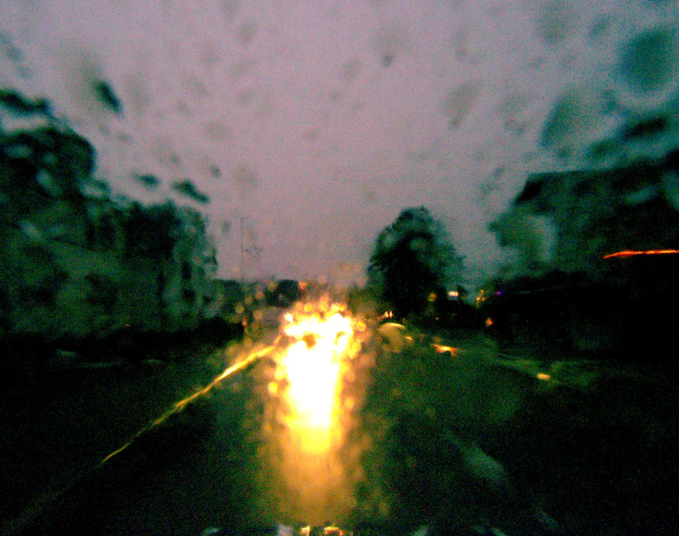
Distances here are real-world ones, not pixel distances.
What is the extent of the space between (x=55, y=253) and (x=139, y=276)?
41.1 feet

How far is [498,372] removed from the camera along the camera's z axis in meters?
13.4

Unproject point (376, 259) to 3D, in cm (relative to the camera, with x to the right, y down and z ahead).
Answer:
(565, -113, 6855)

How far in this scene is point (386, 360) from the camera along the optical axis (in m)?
15.0

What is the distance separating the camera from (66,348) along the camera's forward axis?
14.5 meters

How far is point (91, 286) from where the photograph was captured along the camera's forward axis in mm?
16363

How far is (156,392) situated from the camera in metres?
8.41

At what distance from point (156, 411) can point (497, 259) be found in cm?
1861

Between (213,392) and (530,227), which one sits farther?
(530,227)

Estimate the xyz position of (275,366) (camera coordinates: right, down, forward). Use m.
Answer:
(-2.29, 3.46, 14.03)

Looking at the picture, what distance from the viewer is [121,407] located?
6881mm

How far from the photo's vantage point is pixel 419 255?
5750cm

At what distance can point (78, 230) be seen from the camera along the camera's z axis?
51.8 ft

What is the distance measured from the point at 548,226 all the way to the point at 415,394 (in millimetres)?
25837

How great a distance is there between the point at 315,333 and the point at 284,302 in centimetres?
4539

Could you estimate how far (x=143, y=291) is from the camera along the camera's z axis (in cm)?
2622

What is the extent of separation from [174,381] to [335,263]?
615 inches

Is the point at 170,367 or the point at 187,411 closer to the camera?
the point at 187,411

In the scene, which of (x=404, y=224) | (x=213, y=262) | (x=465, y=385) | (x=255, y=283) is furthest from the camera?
(x=255, y=283)

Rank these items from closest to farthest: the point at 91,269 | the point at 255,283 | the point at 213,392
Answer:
the point at 213,392, the point at 91,269, the point at 255,283

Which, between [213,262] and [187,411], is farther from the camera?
[213,262]

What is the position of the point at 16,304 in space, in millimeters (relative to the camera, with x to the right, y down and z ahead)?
(-10506, 1110, 12035)

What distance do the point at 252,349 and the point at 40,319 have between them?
31.7ft
